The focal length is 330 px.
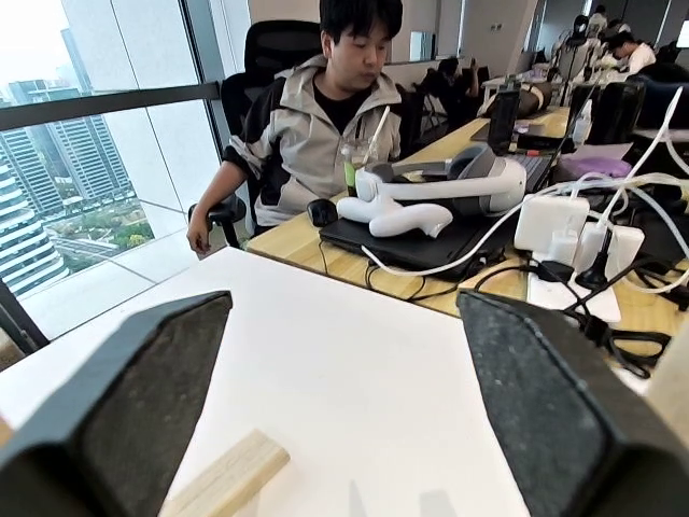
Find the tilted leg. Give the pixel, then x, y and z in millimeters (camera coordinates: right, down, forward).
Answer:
(226, 480), at (-86, 148, 240)

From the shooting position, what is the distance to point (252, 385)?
33.9cm

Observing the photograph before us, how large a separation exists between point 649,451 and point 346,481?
25.3 centimetres

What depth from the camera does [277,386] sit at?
337mm

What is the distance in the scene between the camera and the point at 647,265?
17.83 inches

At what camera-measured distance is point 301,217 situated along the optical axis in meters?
0.72

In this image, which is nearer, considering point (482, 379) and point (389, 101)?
point (482, 379)

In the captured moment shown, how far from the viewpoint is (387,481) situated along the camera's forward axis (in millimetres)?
252

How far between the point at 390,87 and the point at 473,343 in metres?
1.02

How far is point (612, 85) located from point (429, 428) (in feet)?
3.01

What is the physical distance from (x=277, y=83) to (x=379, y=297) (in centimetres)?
80.6

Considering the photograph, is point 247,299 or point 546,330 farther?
point 247,299

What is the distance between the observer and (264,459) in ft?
0.83

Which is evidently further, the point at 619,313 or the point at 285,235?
the point at 285,235

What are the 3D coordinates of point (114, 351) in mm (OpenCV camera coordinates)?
(-43, 14, 62)

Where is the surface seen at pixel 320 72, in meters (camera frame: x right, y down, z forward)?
(-0.067, -0.582, 0.925)

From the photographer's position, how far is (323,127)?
2.947ft

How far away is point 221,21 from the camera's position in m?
1.35
